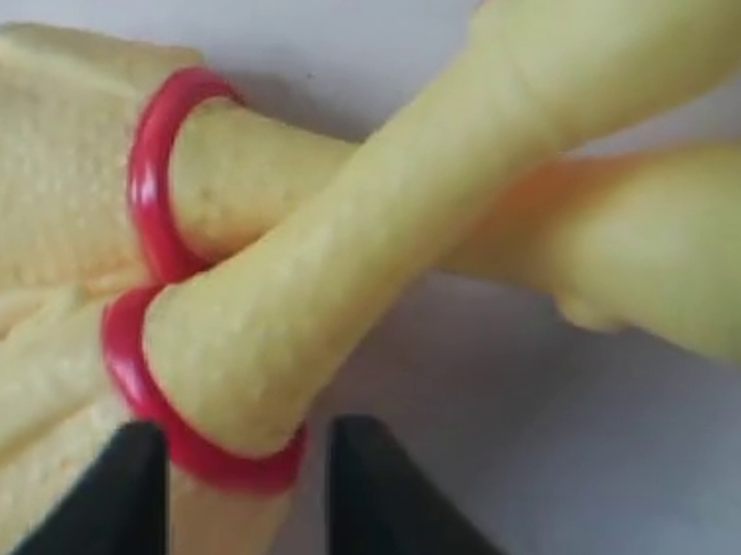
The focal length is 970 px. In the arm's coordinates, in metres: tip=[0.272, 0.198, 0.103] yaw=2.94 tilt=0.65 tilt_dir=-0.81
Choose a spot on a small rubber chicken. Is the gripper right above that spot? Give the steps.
Small rubber chicken: pixel (580, 50)
Where the gripper would land: (521, 369)
Gap right in the image ≈ 0.026 m
Gap up in the image ≈ 0.061 m
Image right, in the arm's axes = (cos(yaw), sin(yaw)) = (cos(2.94), sin(2.94)) = (-0.980, 0.200)
Image up, in the arm's axes = (-sin(yaw), cos(yaw)) = (-0.200, -0.980)
Move = gap right * image right + gap up * image up = 0.026 * (-0.980, 0.200) + 0.061 * (-0.200, -0.980) = (-0.038, -0.055) m
New position = tip + move = (0.272, 0.198) + (-0.038, -0.055) = (0.234, 0.143) m
Length of the move = sqrt((-0.038)^2 + (-0.055)^2) = 0.067 m
Lined up (within 0.02 m)? 0.067 >= 0.02, so no
